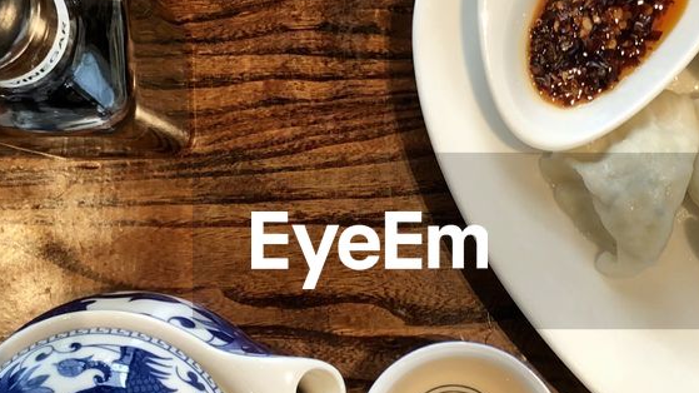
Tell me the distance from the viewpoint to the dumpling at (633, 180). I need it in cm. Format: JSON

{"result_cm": 43.8}

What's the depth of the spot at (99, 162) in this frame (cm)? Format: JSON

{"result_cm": 47.0}

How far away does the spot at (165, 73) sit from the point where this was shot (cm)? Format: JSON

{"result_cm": 46.3}

